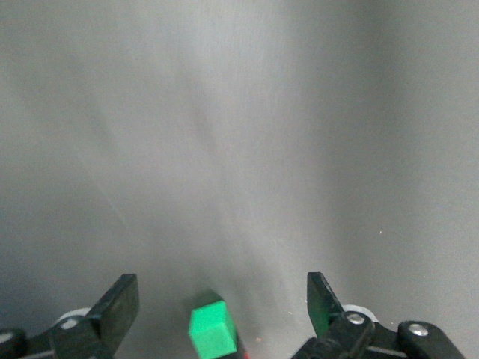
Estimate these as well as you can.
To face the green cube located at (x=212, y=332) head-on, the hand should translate 19 millimetres left and 93 millimetres down.
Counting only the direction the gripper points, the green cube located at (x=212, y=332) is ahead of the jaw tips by 108 millimetres.
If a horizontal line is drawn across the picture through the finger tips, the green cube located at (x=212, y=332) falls below it.
